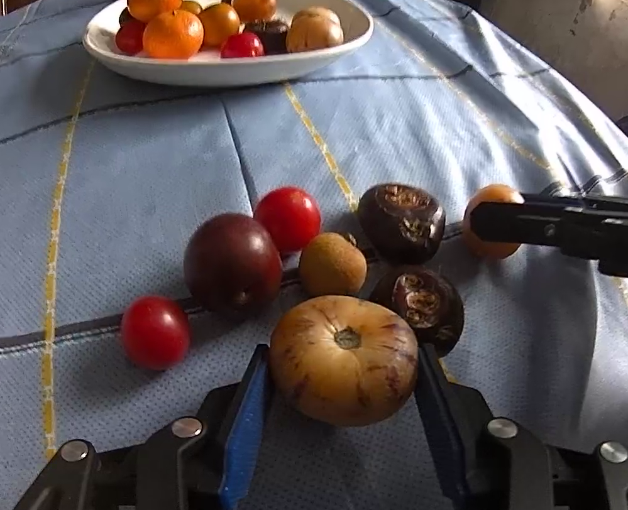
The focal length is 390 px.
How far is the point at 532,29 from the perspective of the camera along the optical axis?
3.986 ft

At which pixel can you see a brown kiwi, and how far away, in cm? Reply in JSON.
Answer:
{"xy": [332, 264], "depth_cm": 15.0}

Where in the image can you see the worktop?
(4, 236)

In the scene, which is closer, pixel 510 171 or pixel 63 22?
pixel 510 171

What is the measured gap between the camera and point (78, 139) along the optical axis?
0.684ft

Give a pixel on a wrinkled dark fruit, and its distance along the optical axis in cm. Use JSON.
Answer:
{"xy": [418, 303], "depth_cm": 14.4}

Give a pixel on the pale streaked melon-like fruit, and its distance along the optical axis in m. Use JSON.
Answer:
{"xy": [344, 358], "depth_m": 0.107}

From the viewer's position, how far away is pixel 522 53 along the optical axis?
0.391 meters

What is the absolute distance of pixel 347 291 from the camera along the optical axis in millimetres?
152

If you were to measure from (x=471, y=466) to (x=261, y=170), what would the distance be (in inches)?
7.03

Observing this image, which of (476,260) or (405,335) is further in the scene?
(476,260)

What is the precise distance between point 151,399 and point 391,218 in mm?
126

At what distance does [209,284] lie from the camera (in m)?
0.133

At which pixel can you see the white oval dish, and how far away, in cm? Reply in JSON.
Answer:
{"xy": [230, 70], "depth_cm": 22.1}

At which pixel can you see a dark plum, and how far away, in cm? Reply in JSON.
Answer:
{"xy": [231, 258], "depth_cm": 13.2}

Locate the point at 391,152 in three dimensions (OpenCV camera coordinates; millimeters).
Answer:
(48, -66, 237)

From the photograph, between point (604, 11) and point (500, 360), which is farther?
point (604, 11)

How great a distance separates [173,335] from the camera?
0.127 m

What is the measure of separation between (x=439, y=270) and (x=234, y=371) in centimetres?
10.7

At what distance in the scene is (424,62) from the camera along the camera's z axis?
342 millimetres

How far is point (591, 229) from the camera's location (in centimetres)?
11.5

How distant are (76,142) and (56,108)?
0.059 metres

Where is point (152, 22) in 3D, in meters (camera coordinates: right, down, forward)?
(-0.123, -0.172, 0.232)
